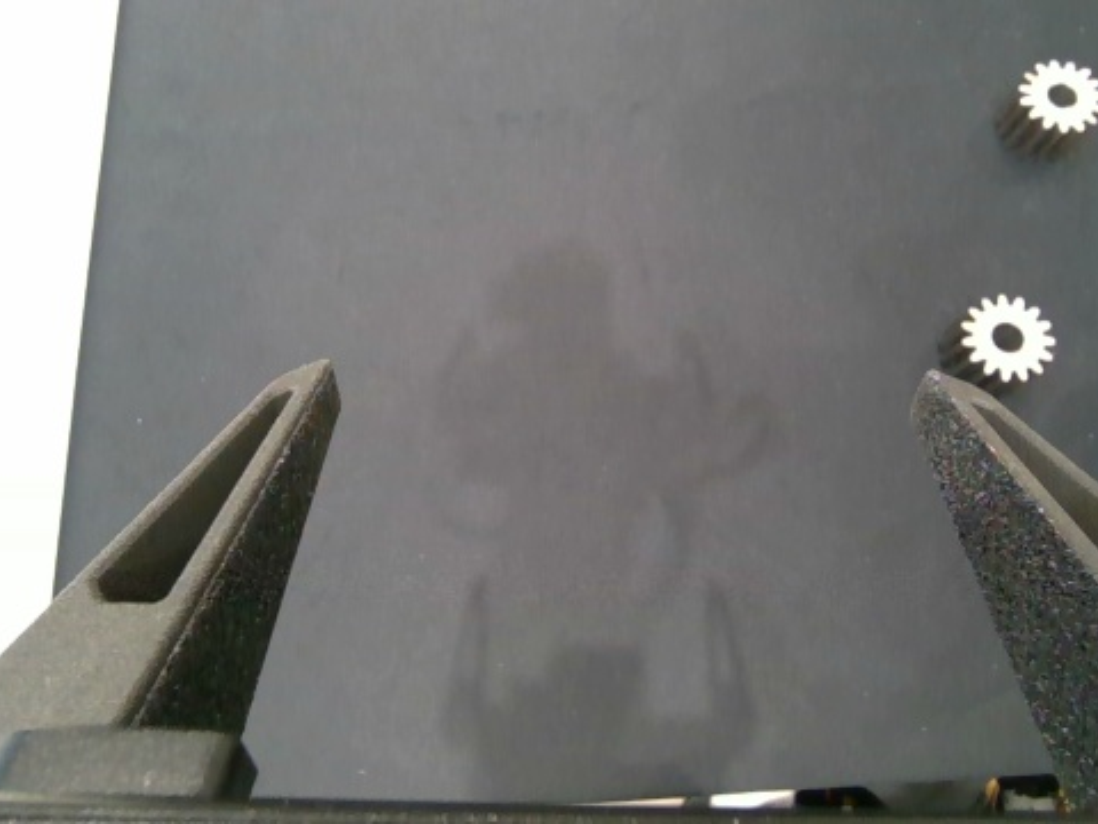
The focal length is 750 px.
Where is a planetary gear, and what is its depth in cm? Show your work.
Pixel: (1055, 106)
Edge pixels: (1018, 90), (1085, 130)
Apparent span = √((1085 − 1018)² + (130 − 90)²) = 78 px
True span ≈ 3.8 cm
Depth = focal length × true span / apparent span = 750 × 3.8 / 78 = 36.5 cm
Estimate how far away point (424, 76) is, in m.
0.417
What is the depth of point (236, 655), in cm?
8.5
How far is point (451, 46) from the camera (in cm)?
42.2
